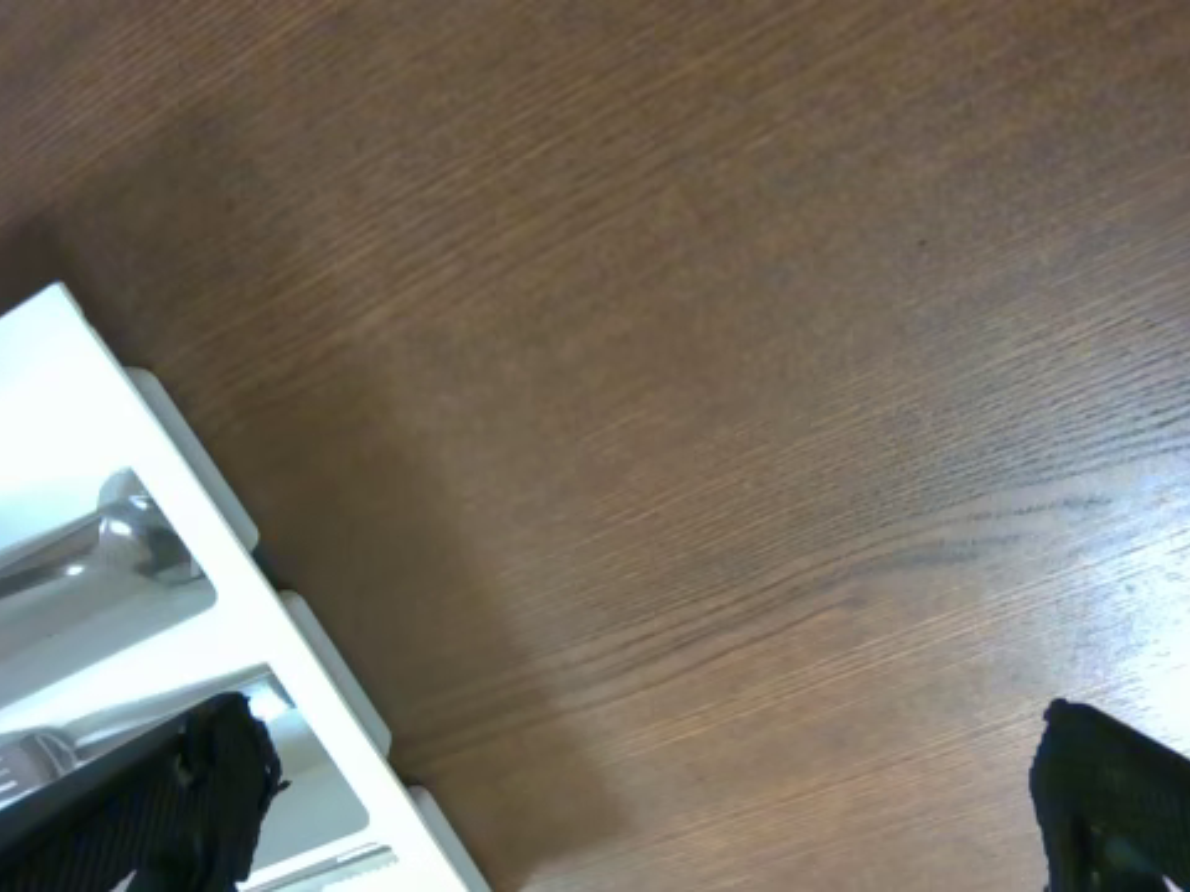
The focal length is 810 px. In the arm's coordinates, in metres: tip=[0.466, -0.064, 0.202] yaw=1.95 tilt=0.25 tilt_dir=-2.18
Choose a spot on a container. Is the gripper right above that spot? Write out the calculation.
Container: at (33, 372)
Spot straight below the gripper: (729, 414)
Gap right in the picture: about -0.251 m
Gap up in the picture: about 0.014 m
Picture right, in the arm's axes = (cos(yaw), sin(yaw)) = (cos(1.95), sin(1.95)) = (-0.370, 0.929)
Picture up, in the arm's axes = (-sin(yaw), cos(yaw)) = (-0.929, -0.370)
Move = gap right * picture right + gap up * picture up = -0.251 * (-0.370, 0.929) + 0.014 * (-0.929, -0.370) = (0.080, -0.238) m
Goal = tip + move = (0.466, -0.064) + (0.080, -0.238) = (0.546, -0.302) m
Distance to move = sqrt(0.080^2 + (-0.238)^2) = 0.251 m
Lined up (within 0.02 m)? 0.251 >= 0.02, so no
